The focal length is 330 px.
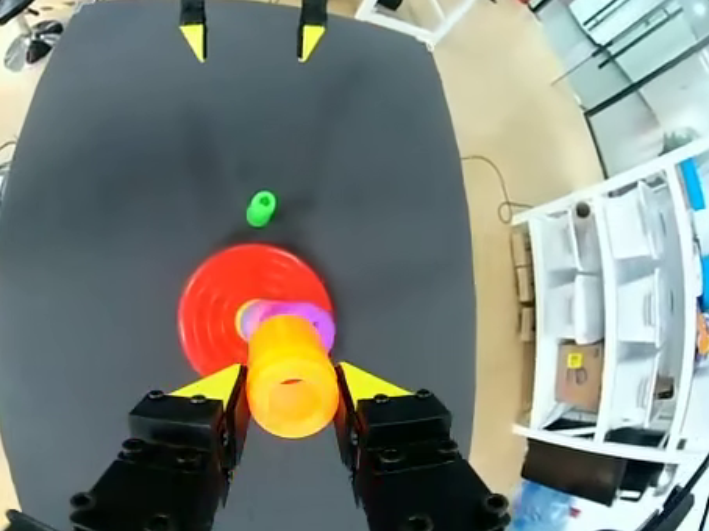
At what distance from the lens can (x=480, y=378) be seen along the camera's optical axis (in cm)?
142.5

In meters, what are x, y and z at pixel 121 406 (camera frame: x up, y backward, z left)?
(-0.166, -0.278, 0.253)

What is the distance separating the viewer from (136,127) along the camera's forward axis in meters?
0.322

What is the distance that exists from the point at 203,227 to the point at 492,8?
3266 mm

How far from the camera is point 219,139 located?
1.194ft

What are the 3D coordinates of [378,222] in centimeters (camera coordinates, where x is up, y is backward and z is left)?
(5.6, -43.1, -3.2)

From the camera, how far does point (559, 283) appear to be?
141.8cm

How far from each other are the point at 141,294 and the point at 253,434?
206 millimetres

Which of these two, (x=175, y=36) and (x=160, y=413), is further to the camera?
(x=175, y=36)

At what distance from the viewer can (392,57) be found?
0.501 metres

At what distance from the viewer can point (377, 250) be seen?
42.4cm

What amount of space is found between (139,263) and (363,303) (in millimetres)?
269

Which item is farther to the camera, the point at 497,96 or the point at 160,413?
the point at 497,96

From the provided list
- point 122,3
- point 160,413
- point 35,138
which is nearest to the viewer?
point 160,413

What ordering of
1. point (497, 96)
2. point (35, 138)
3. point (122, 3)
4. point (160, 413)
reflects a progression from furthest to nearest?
point (497, 96)
point (122, 3)
point (35, 138)
point (160, 413)

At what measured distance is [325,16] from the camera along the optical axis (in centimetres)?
22.4

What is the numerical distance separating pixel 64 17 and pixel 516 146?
104.64 inches

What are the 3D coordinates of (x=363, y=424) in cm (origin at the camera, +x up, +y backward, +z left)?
(-4.2, -8.1, -0.3)

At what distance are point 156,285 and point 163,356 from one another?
3.18 inches

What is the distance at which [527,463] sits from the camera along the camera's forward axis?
1.548m

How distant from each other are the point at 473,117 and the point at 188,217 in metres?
1.762

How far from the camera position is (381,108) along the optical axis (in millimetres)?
466

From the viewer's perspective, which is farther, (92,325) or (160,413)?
(92,325)
